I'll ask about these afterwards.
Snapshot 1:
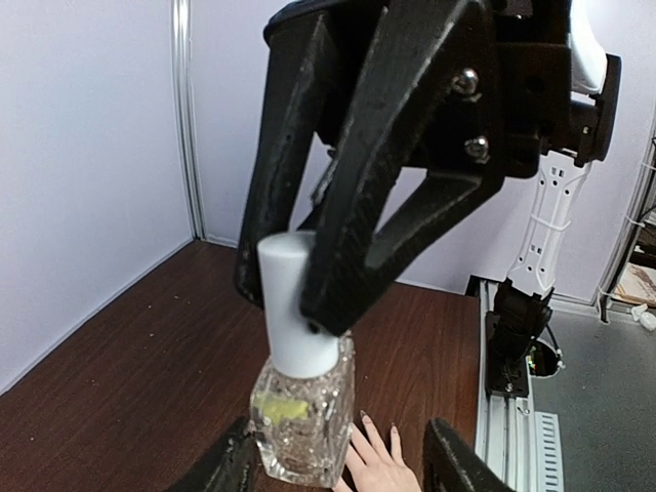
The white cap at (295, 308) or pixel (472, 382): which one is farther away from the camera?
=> pixel (472, 382)
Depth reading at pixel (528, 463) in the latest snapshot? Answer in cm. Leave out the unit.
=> 34.2
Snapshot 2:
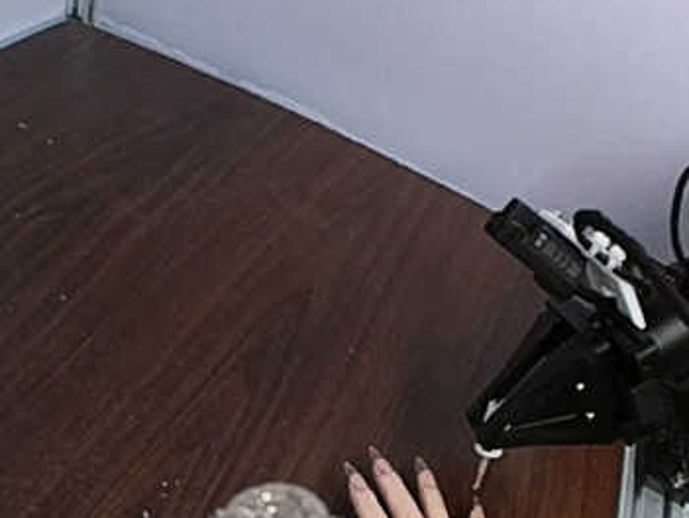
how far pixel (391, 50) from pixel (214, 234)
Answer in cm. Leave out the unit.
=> 29.9
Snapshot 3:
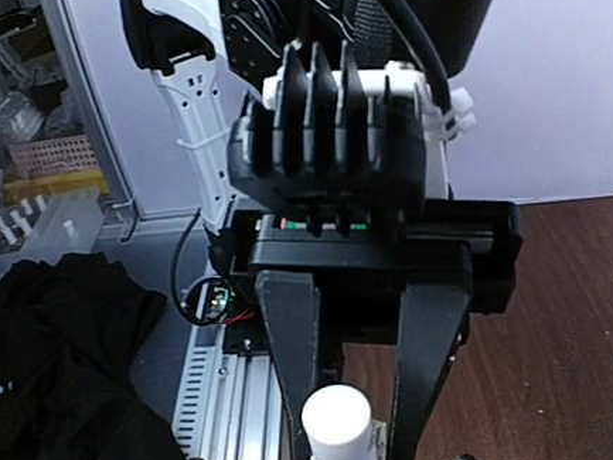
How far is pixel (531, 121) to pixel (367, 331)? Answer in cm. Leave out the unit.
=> 65.1
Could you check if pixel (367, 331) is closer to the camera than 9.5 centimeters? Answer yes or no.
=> No
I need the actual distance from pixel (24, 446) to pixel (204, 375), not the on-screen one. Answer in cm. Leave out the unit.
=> 24.9
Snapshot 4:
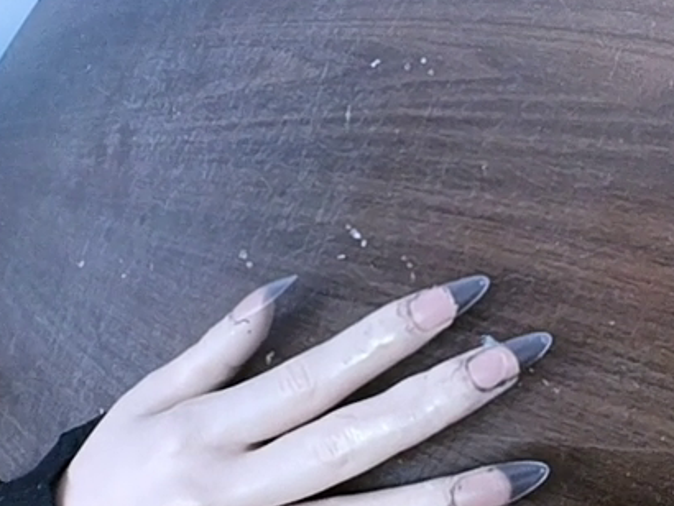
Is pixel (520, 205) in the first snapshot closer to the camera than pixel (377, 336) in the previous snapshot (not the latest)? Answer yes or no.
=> No
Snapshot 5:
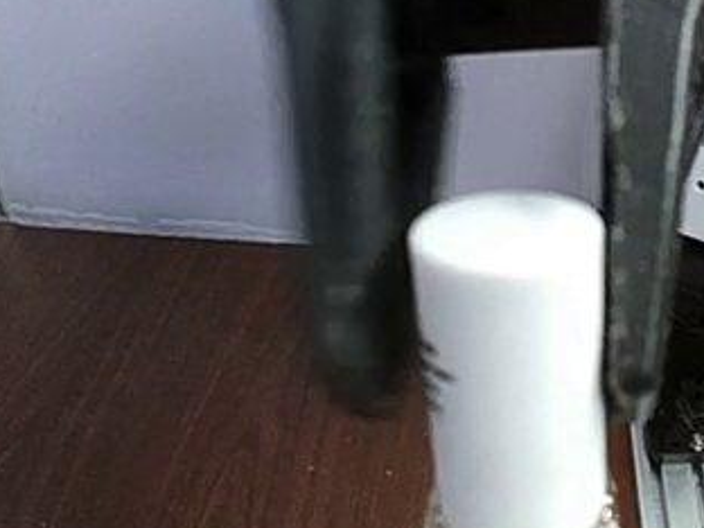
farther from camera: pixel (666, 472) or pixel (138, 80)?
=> pixel (138, 80)
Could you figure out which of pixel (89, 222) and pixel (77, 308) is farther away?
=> pixel (89, 222)
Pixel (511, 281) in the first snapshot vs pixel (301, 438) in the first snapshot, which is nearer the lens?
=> pixel (301, 438) in the first snapshot
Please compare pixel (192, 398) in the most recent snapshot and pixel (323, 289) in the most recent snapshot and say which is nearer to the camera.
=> pixel (323, 289) in the most recent snapshot
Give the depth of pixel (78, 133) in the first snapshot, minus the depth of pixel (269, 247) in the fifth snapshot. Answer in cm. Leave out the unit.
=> -26.6
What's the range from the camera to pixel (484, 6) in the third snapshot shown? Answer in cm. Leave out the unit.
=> 15.9
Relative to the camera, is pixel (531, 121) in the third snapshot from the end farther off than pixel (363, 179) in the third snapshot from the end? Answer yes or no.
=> Yes
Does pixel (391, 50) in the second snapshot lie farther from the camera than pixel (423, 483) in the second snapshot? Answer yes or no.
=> Yes
